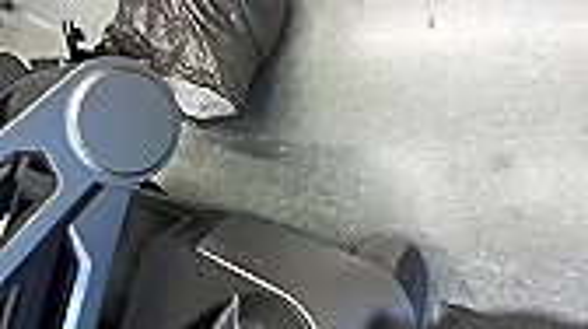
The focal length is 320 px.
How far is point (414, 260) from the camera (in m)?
0.36
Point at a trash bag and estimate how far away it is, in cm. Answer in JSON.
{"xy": [204, 40], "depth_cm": 46.8}
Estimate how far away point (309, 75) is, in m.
0.56
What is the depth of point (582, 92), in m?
0.35
